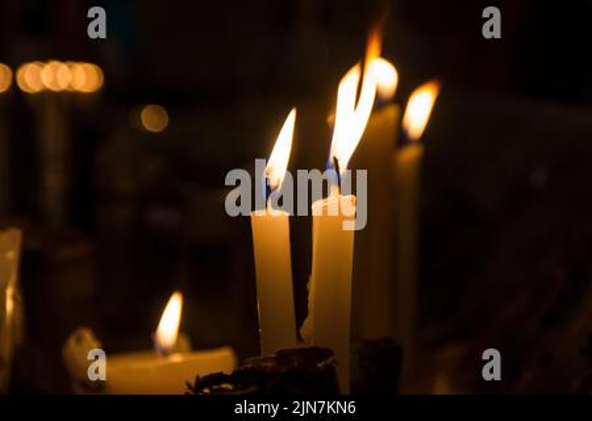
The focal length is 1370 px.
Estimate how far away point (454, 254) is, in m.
1.115
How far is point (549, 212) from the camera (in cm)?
106.6
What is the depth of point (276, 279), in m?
0.645
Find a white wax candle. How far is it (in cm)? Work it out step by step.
Position in the image: (409, 215)
Edge pixels: (404, 370), (420, 86)
Size in pixels = √((420 − 404)² + (370 − 86)²) = 284 px
True size ≈ 18.0 cm
Distance from the camera = focal length × true size ÷ size in pixels = 1370 × 18.0 ÷ 284 = 86.8 cm
